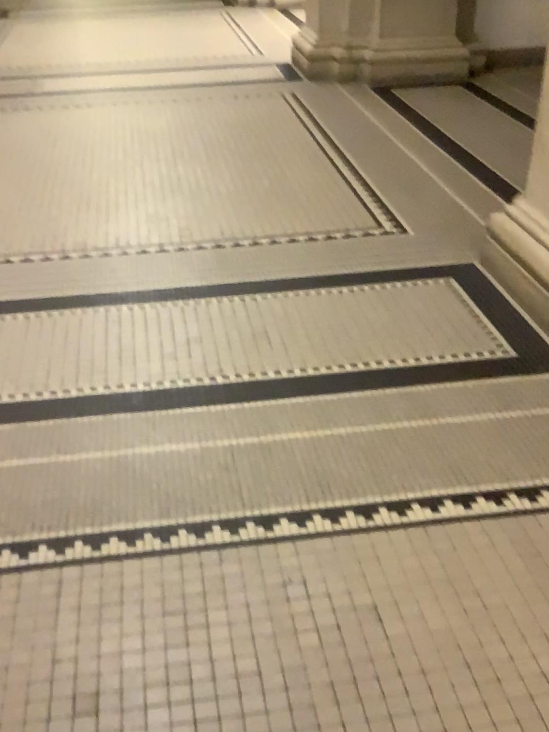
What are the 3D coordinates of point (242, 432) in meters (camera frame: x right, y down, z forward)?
(-0.09, 0.18, 2.26)

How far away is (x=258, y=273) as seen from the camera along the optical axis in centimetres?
318

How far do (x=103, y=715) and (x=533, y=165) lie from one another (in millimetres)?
2222

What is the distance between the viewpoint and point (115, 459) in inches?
85.2

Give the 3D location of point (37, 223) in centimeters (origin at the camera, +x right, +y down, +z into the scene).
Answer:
(-106, -64, 369)

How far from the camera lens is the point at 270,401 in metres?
2.39

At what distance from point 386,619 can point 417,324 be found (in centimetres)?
132

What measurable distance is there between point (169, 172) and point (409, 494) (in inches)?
109

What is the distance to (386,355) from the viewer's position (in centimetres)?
262

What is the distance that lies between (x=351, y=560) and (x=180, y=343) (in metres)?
1.10

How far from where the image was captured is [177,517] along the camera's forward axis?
6.42 ft

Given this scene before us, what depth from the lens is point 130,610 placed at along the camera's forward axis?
1697 mm

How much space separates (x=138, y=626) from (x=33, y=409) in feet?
3.01

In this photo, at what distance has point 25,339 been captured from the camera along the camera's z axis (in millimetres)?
2740

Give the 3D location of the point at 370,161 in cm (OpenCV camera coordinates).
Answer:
(50, -107, 442)

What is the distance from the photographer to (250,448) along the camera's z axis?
2.20 m

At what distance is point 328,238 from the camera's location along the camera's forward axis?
3.49m
